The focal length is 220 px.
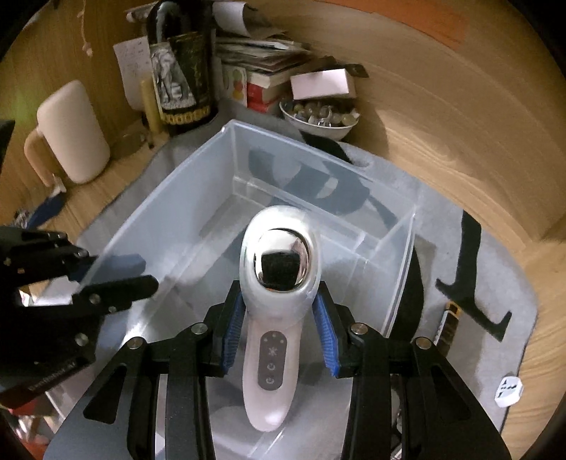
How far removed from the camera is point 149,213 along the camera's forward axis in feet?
0.405

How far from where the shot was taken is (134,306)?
6.08 inches

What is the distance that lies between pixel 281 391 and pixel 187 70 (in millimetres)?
295

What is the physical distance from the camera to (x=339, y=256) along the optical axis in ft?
0.634

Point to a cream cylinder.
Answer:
(70,131)

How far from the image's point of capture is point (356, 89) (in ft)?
0.839

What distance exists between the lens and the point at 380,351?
63mm

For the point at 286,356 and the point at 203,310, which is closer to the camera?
the point at 286,356

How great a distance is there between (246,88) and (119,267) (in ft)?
0.811

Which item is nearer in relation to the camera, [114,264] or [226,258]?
[114,264]

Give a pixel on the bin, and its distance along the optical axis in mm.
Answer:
[198,198], 170 mm

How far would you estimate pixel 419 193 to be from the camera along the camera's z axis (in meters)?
0.243

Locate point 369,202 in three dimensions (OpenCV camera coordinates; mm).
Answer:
(71, -25, 156)

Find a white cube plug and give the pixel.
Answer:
[509,389]

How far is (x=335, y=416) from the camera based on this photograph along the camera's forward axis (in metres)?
0.123

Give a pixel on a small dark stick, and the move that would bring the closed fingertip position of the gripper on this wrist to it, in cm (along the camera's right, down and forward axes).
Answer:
(449,318), offset (17.3, 4.9, 2.7)

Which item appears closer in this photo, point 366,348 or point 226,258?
point 366,348

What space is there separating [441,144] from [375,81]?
5.31 inches

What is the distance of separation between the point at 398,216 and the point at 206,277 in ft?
0.533

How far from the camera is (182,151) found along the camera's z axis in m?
0.239

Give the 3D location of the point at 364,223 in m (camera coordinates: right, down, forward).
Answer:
(0.075, -0.010, 0.176)
